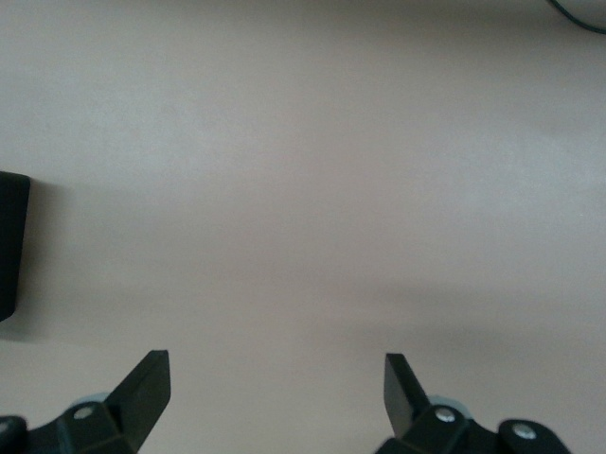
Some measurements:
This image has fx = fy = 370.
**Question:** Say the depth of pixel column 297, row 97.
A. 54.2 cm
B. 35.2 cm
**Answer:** A

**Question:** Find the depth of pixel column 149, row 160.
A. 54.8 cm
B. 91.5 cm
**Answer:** A

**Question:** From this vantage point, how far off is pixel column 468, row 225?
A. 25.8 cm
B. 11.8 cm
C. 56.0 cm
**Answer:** C

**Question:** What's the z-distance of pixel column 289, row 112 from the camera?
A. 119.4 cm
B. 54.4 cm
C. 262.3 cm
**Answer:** B

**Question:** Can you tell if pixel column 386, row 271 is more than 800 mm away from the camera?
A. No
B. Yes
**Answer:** A

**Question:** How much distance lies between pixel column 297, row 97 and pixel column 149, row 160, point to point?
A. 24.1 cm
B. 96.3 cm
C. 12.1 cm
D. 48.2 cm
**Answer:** A

